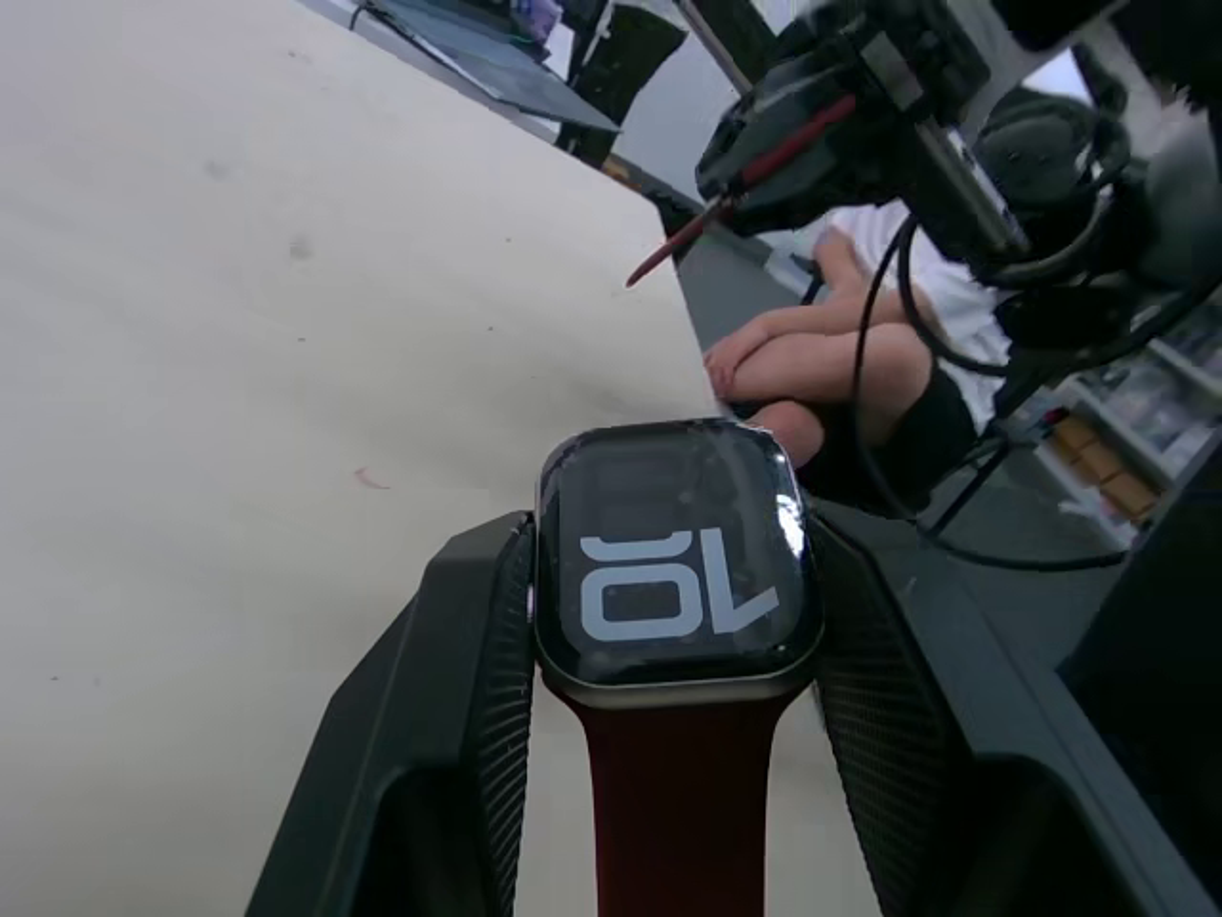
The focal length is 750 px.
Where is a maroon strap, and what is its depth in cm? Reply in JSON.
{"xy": [680, 772], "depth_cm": 8.5}
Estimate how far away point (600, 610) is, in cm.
8.4
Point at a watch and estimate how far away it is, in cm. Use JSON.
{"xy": [676, 587], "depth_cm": 8.5}
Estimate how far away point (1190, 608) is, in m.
0.229
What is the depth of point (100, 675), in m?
0.137
